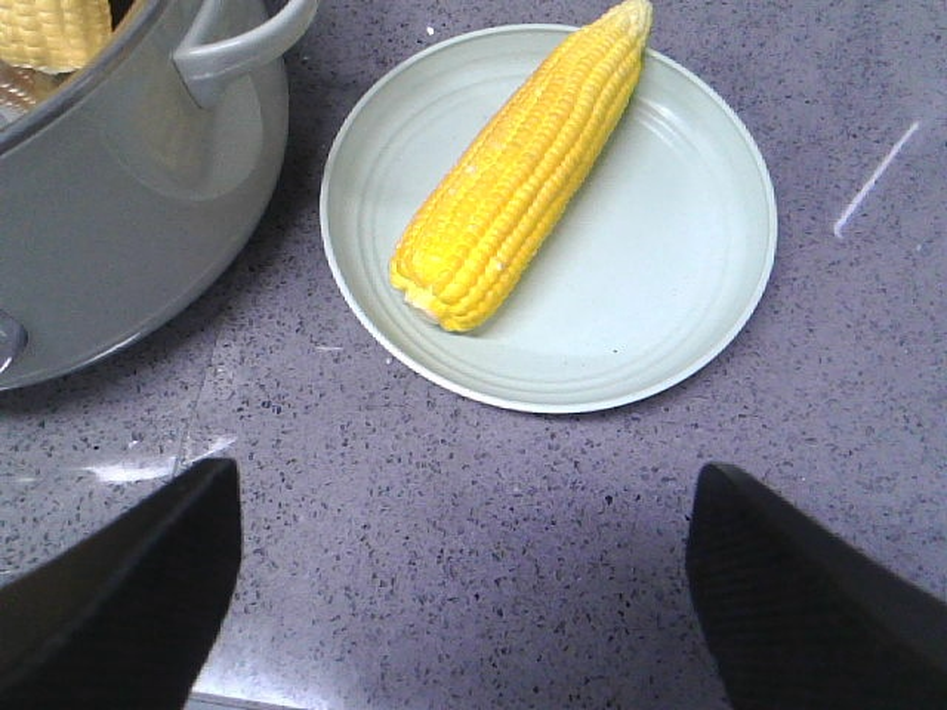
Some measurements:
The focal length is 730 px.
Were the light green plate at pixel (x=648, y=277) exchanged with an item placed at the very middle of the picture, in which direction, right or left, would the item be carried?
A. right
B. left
A
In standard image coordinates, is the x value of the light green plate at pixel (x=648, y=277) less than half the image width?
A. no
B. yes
A
